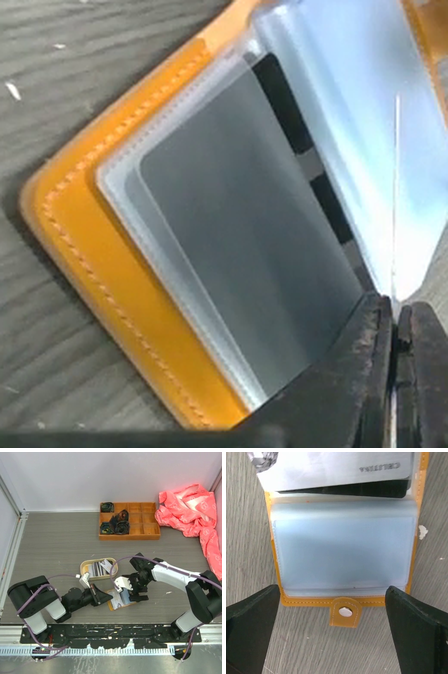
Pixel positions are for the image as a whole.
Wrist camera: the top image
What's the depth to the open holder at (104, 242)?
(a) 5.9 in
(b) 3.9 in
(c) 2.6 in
(a)
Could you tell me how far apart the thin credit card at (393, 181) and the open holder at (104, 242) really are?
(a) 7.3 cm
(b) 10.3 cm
(b)
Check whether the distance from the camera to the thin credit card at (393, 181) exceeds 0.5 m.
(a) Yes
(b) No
(b)
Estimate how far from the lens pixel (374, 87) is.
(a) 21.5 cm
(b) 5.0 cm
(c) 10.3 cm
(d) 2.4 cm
(a)
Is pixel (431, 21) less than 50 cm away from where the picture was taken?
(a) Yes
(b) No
(a)
